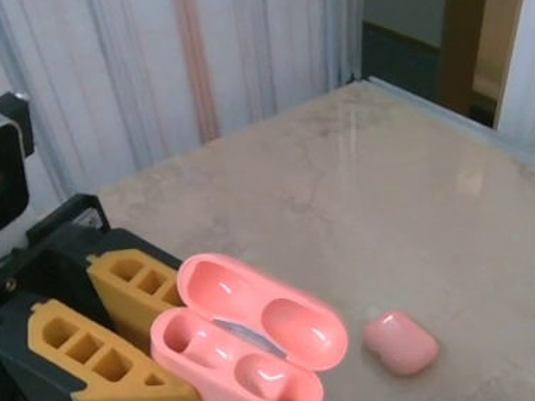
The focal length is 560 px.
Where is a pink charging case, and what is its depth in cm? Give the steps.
Pixel: (251, 339)
Endpoints: (165, 311), (323, 388)
Apparent size = √((323 - 165)² + (388 - 311)²) = 176 px
Physical size ≈ 5.8 cm
Depth = focal length · physical size / apparent size = 560 · 5.8 / 176 = 18.5 cm
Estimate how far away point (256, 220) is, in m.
0.620
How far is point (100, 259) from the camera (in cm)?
21.2
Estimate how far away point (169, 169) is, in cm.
71.7
